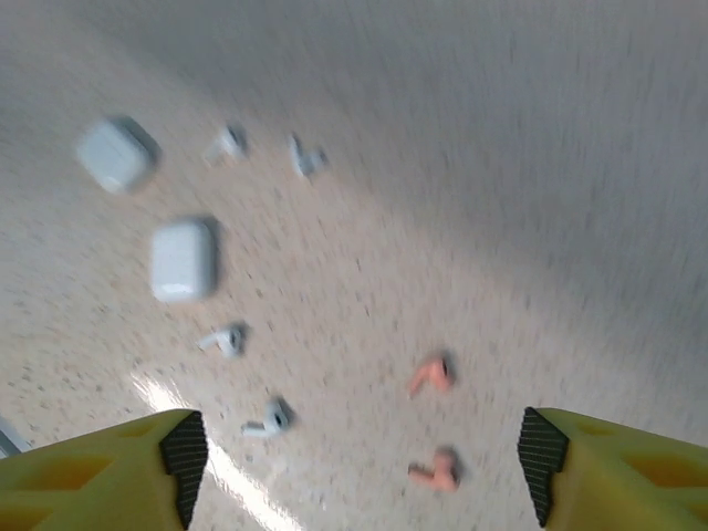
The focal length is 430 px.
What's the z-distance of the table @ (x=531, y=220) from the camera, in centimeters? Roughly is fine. ~29 cm
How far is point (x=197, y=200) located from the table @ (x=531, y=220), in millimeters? ~242 mm
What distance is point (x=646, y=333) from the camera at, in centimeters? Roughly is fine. ~27 cm
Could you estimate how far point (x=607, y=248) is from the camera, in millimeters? ~278 mm
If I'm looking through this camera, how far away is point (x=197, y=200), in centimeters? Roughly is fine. ~33 cm
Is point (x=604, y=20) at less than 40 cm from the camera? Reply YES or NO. YES
